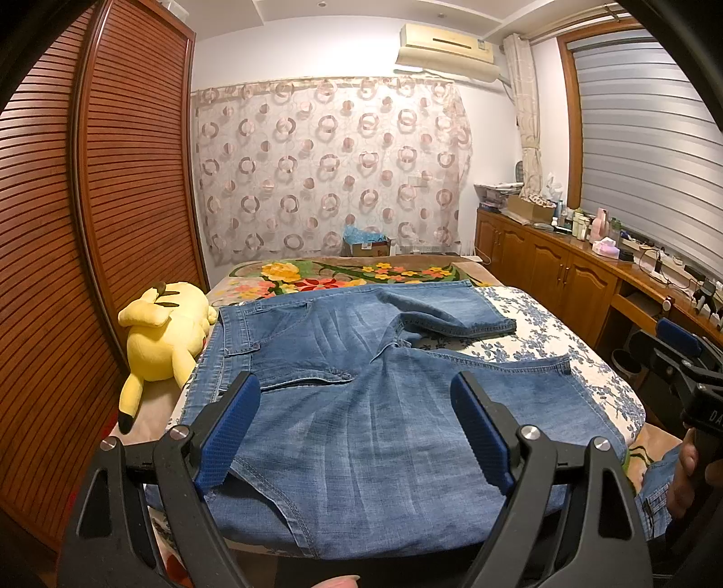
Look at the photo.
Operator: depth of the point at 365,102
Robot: 1697mm.
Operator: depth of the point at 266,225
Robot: 2043mm.
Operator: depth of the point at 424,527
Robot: 160mm.
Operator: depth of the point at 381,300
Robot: 525mm.
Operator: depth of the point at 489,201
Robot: 1999mm.
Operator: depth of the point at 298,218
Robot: 2044mm.
